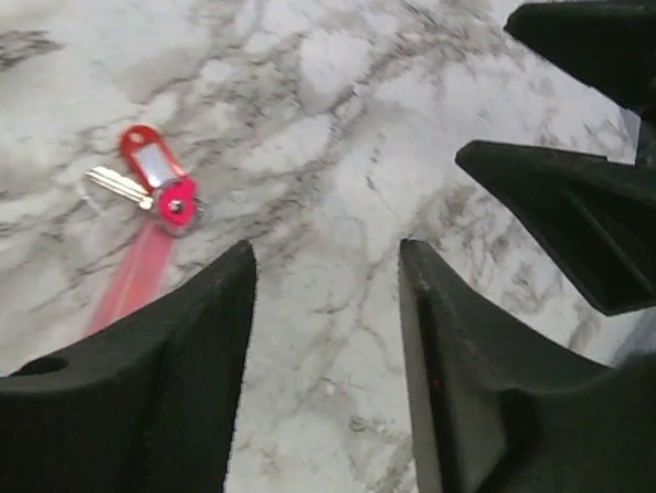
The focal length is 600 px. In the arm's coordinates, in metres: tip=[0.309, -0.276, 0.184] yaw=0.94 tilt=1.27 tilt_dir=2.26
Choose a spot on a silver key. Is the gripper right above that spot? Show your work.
Silver key: pixel (104, 177)
Where the gripper would land: (103, 306)
Offset right in the picture ≈ -0.007 m
Offset up in the picture ≈ 0.060 m
Picture right, in the arm's axes = (cos(yaw), sin(yaw)) = (cos(0.94), sin(0.94)) = (0.590, 0.808)
Picture up, in the arm's axes = (-sin(yaw), cos(yaw)) = (-0.808, 0.590)
Move = offset right × picture right + offset up × picture up = -0.007 × (0.590, 0.808) + 0.060 × (-0.808, 0.590) = (-0.053, 0.030) m
New position = tip + move = (0.309, -0.276) + (-0.053, 0.030) = (0.256, -0.246) m
Distance to move = √((-0.053)² + 0.030²) = 0.061 m
Lined up (within 0.02 m)? 0.061 ≥ 0.02, so no
